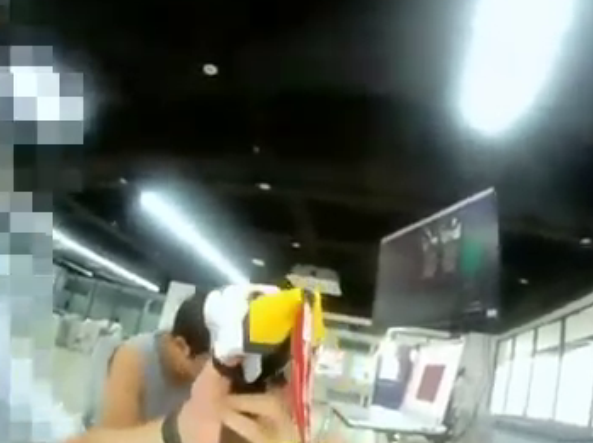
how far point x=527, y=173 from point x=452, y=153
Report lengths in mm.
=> ~633 mm
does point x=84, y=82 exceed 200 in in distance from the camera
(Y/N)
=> N
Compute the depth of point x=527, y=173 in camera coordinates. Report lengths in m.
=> ~2.319 m
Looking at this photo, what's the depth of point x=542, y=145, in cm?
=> ~204.0 cm
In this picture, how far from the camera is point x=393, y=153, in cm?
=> ~258.2 cm
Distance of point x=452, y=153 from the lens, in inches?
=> ~94.8 in
